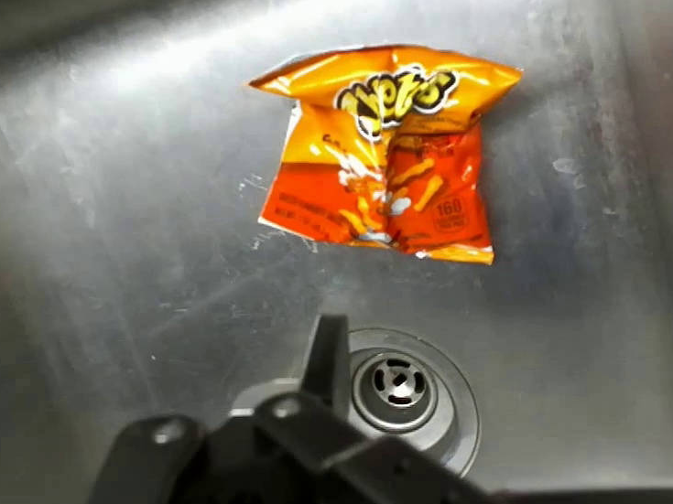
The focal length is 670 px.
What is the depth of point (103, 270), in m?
0.39
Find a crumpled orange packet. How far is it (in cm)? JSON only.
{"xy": [389, 160], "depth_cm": 31.1}
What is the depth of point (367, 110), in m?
0.30
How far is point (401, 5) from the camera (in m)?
0.32
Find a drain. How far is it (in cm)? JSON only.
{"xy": [398, 381], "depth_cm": 40.3}
